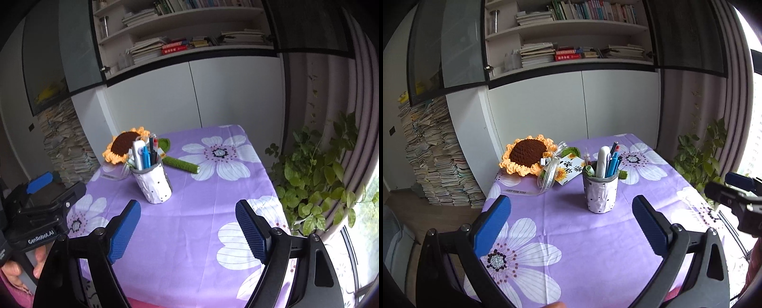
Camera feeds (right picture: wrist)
<question>what depth is the purple flowered tablecloth at 572,237 at
Roughly is fine. Spell it out.</question>
<answer>two hundred fifty-two millimetres</answer>
<question>The card at 570,168 or the white dotted pen holder at 601,194, farther from camera?</question>
<answer>the card</answer>
<question>At what distance from the camera does the crocheted sunflower at 526,158 appear? Roughly is fine. Spell it out.</question>
<answer>four hundred thirty-three millimetres</answer>
<question>How far does the point at 535,84 lie from the point of view of this shot? Roughly is fine. Spell it out.</question>
<answer>six hundred fifty-seven millimetres</answer>
<question>I'd like the distance from the camera to the point at 674,61. Roughly is fine. Spell it out.</question>
<answer>five hundred forty-eight millimetres</answer>
<question>Calculate the distance from the white dotted pen holder at 601,194 to the crocheted sunflower at 526,158. Roughly is fine. Spell it out.</question>
<answer>two hundred sixty-eight millimetres</answer>
